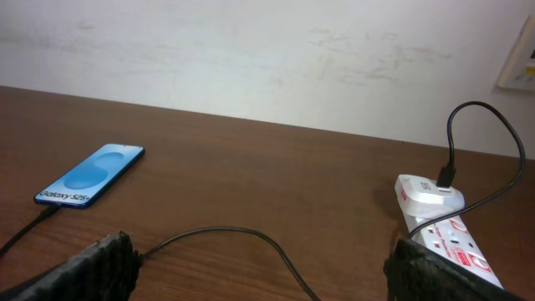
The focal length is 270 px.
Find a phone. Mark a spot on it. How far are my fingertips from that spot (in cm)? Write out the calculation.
Where the fingertips would meet: at (264, 249), depth ≈ 9.5 cm
Phone: at (73, 192), depth ≈ 36.1 cm
Forward = object depth − fingertip depth = 36.1 − 9.5 = 26.6 cm
Right of the fingertips ≈ -25.7 cm
Down from the fingertips ≈ 2.3 cm
Straight-line distance = √(forward² + right² + down²) = √(26.6² + (-25.7)² + 2.3²) = 37.1 cm
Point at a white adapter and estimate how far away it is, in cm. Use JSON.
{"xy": [428, 201], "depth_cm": 32.7}
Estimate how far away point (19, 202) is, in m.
0.35
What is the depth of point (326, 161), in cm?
49.9
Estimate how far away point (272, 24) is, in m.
0.54
